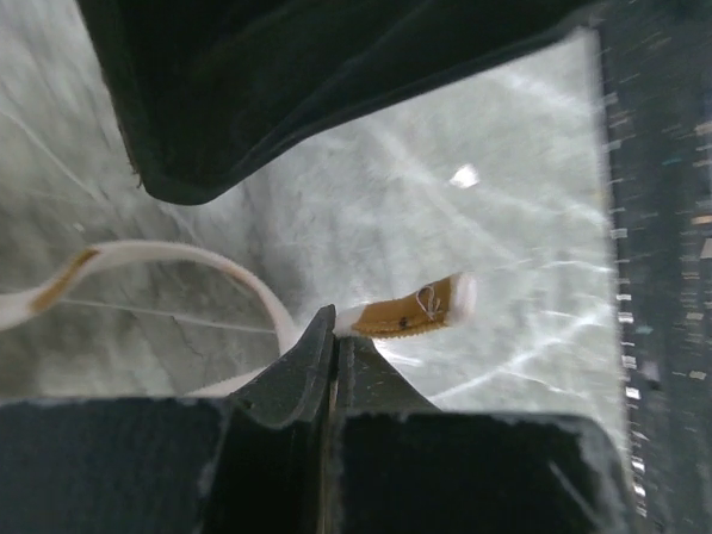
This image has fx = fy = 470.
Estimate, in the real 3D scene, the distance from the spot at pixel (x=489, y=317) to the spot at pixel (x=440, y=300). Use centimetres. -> 11.7cm
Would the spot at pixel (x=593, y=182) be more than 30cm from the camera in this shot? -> No
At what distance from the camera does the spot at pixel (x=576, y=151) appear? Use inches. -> 8.3in
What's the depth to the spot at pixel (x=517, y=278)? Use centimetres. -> 20.7cm
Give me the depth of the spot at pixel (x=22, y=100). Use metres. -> 0.155m
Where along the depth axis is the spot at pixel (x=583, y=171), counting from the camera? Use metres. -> 0.213m
